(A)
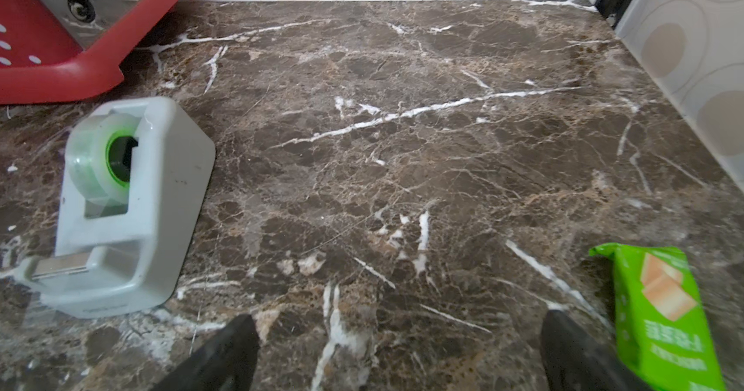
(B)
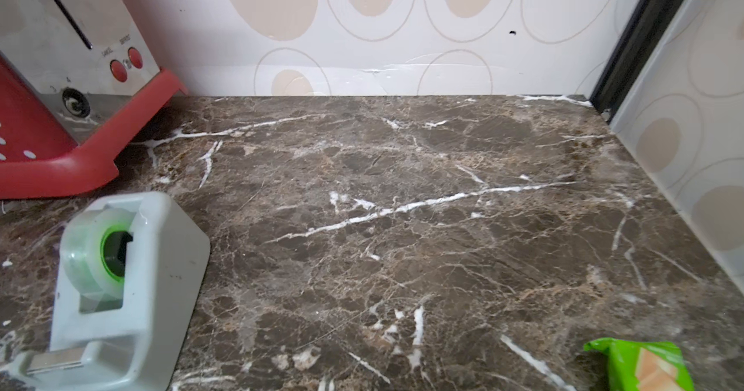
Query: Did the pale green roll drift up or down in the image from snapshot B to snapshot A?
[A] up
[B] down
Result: A
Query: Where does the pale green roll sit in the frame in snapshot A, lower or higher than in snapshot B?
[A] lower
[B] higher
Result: B
